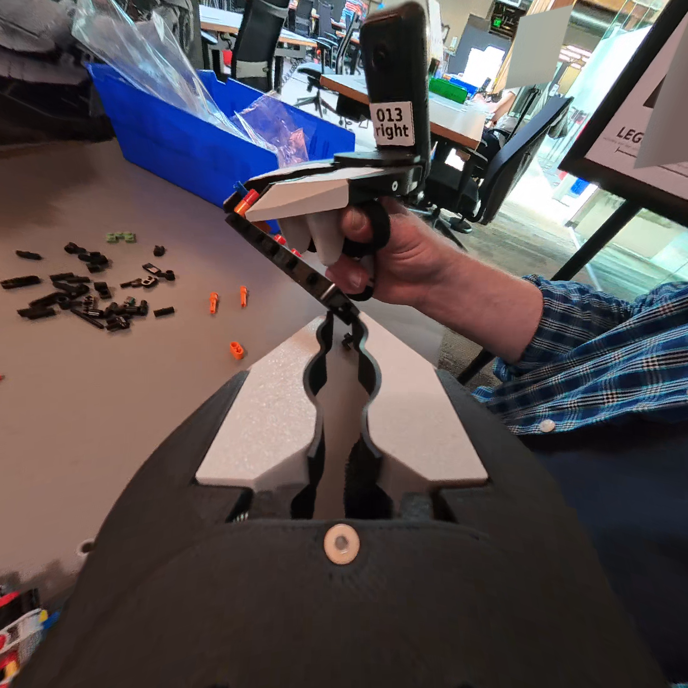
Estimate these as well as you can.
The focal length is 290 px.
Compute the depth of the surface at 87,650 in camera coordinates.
Roughly 0.039 m.

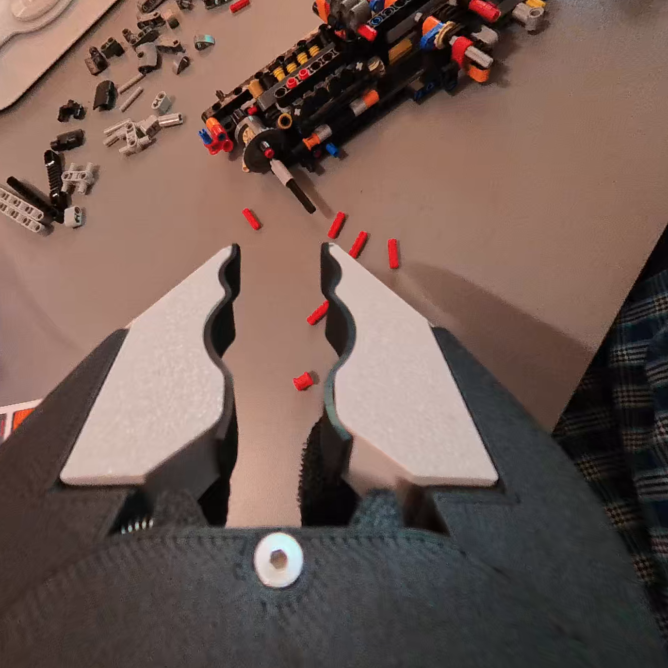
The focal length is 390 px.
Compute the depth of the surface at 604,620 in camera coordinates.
Roughly 0.057 m.

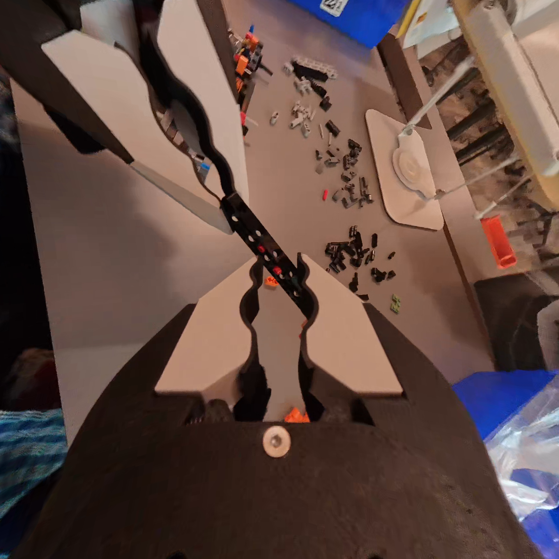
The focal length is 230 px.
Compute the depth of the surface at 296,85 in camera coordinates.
Roughly 0.352 m.

